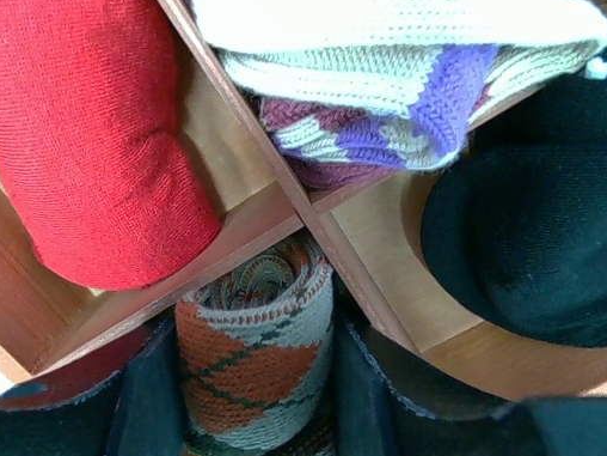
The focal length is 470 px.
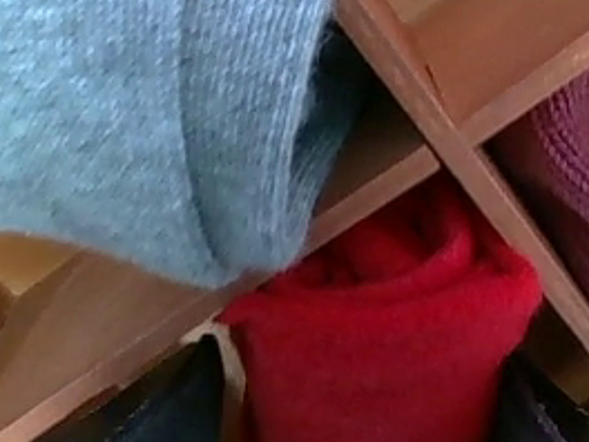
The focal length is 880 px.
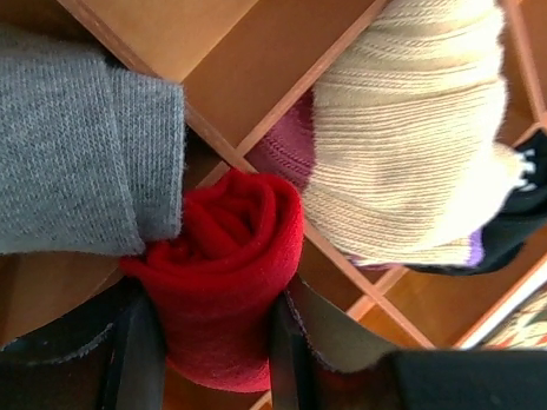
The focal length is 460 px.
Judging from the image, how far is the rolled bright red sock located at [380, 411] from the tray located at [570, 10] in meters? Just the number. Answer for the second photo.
0.060

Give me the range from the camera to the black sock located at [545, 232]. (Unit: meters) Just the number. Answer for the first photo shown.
0.108

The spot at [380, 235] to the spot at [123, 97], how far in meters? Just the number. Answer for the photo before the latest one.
0.042

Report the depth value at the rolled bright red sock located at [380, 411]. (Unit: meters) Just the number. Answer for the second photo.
0.122

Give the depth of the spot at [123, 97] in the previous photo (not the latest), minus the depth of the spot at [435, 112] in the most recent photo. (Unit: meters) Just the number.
-0.026

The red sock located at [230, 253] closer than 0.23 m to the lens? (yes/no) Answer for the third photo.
yes

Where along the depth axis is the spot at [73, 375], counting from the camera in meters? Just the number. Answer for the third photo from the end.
0.080

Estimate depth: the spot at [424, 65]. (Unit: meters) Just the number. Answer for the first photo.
0.078

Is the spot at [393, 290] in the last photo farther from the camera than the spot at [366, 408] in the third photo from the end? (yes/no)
yes

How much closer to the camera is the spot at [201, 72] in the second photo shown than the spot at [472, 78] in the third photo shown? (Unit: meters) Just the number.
0.029

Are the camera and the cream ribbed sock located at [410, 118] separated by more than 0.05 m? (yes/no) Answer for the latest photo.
yes

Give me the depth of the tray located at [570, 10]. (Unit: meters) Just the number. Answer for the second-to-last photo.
0.113

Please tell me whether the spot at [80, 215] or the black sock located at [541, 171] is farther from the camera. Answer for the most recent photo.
black sock located at [541, 171]

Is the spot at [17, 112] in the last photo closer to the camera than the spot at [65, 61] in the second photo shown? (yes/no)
yes

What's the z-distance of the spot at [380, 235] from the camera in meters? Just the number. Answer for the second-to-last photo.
0.123

